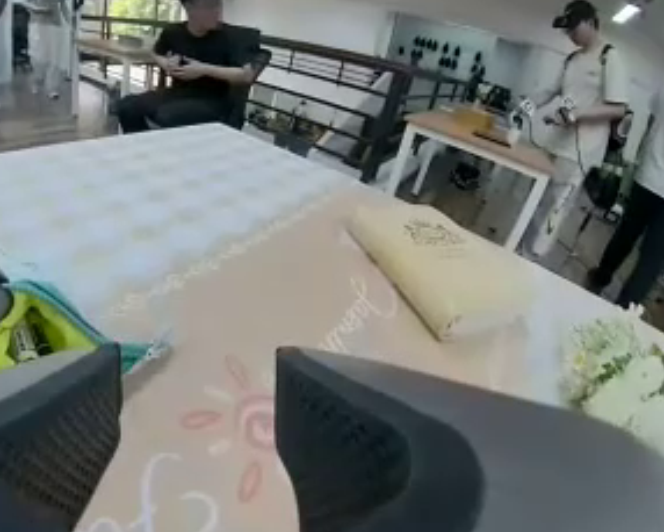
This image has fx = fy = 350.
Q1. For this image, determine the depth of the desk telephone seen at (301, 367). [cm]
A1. Not found

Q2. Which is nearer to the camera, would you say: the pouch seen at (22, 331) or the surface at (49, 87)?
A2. The pouch seen at (22, 331)

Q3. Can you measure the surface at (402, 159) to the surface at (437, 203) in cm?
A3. 128.6 cm

